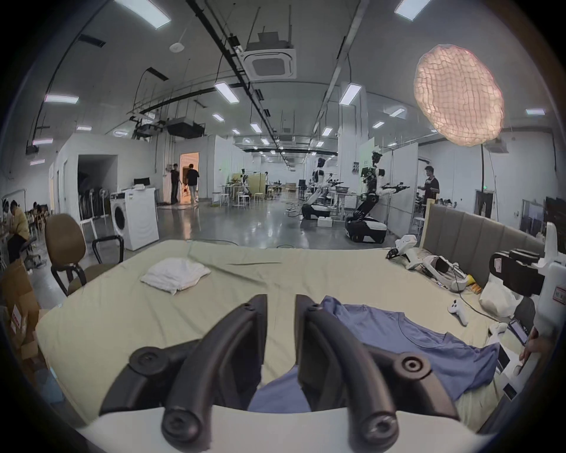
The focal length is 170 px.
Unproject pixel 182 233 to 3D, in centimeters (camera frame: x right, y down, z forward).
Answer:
(-196.3, 12.0, 287.6)

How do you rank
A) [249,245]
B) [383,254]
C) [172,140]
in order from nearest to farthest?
1. [383,254]
2. [249,245]
3. [172,140]

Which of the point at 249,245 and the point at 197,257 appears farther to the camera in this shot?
the point at 249,245

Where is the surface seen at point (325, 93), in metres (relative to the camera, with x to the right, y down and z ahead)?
(1.542, -4.946, 4.806)

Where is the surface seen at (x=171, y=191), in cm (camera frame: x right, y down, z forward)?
(-478.3, -151.2, 600.7)

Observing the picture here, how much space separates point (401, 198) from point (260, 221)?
3055mm

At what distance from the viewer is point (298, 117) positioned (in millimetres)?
6383

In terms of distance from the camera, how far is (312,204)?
163.32 inches

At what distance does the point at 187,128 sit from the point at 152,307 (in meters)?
7.128

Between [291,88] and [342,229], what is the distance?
5.624 metres

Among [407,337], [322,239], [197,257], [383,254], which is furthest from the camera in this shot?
[322,239]

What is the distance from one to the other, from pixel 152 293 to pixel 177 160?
25.325 ft

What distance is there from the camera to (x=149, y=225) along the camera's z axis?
200.9 cm

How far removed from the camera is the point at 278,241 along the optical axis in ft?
8.701

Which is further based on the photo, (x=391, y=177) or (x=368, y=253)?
(x=391, y=177)

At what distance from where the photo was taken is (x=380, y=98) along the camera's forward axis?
461.4 cm

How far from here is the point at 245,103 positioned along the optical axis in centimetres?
534.3

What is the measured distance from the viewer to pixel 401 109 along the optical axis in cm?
461.3

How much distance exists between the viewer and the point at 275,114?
6.384m

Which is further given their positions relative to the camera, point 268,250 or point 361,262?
point 268,250

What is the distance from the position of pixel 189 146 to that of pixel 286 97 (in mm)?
4568

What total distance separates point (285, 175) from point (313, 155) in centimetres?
150.0

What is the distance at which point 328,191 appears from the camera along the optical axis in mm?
4018
